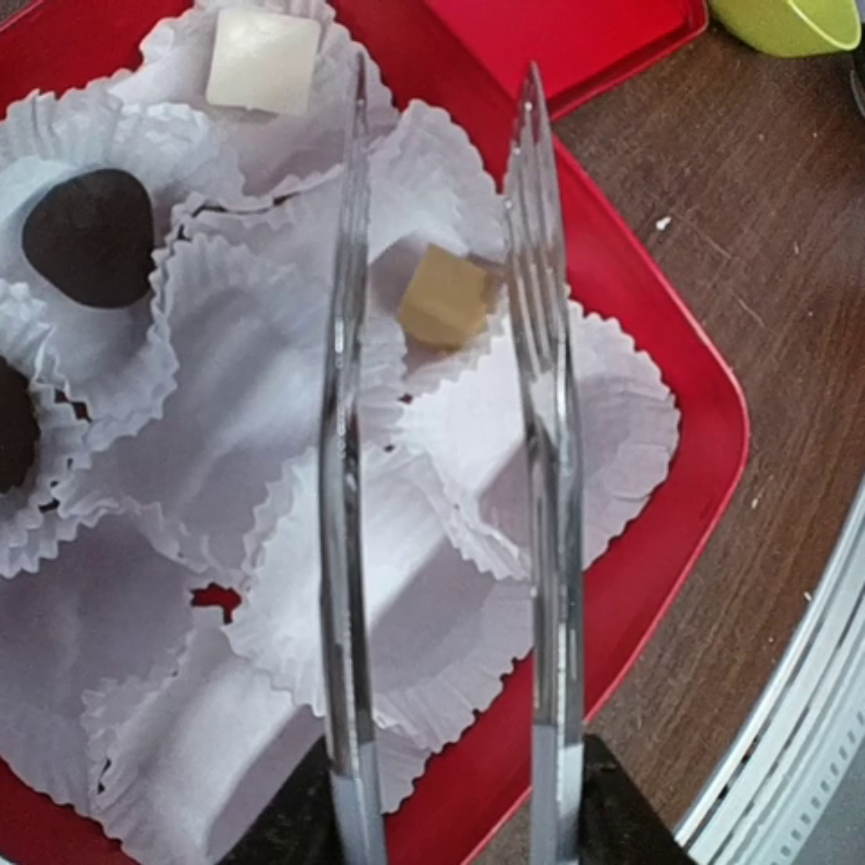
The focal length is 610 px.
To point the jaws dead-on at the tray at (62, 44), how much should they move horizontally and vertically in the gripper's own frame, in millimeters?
left: 84 millimeters, up: 128 millimeters

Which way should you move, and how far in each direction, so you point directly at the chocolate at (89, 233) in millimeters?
left: 81 millimeters, up: 84 millimeters

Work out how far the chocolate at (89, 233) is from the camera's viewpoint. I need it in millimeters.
111 millimeters

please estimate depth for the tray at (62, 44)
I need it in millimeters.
90 millimeters

